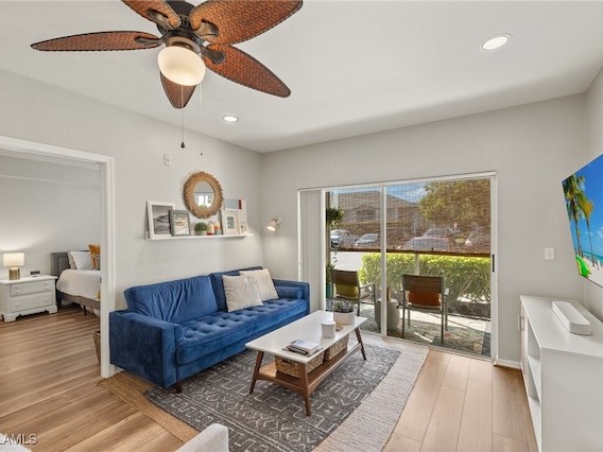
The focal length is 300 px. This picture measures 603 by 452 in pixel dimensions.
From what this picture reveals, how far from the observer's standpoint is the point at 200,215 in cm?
373

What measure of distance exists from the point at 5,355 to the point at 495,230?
541 cm

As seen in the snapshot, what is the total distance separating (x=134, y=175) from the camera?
3.08 metres

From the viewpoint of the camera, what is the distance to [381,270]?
3781 mm

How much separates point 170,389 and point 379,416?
1.74 m

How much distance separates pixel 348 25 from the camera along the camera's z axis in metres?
1.76

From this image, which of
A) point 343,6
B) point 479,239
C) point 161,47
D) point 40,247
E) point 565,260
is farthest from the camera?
point 40,247

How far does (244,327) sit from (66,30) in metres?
2.65

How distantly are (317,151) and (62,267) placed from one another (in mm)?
5012

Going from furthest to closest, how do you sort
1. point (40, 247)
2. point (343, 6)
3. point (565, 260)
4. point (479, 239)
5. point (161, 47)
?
point (40, 247)
point (479, 239)
point (565, 260)
point (161, 47)
point (343, 6)

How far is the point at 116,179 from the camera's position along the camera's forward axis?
2923mm

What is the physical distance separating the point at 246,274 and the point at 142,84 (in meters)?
2.37

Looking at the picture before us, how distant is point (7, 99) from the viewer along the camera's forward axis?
2280 millimetres

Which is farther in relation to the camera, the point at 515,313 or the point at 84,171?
the point at 84,171

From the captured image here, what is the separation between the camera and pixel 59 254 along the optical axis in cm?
543

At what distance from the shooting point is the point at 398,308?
3.82 m

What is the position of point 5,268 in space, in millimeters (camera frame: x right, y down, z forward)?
(-4722, 690, 4811)

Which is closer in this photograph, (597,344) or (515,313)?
(597,344)

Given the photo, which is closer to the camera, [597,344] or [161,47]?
[597,344]

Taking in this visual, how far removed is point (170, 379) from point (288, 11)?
2.64m

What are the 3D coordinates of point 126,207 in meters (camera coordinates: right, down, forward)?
(-1.75, -0.18, 3.00)

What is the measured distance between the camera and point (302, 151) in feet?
14.3

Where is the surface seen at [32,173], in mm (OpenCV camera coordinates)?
(-4530, -883, 5068)
